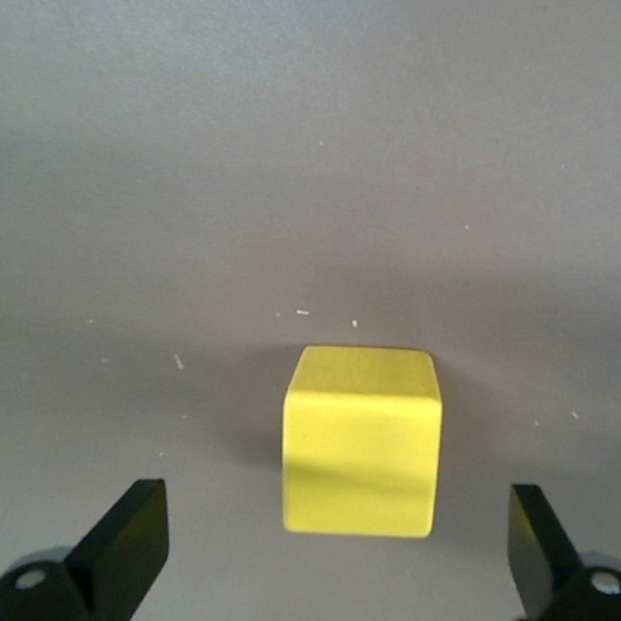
gripper aperture needed for the yellow block?
Options: 2.0 cm | 7.9 cm | 3.2 cm | 5.0 cm
5.0 cm
How far back from the lens is the yellow block?
Options: 36.2 cm | 18.5 cm | 71.1 cm
18.5 cm
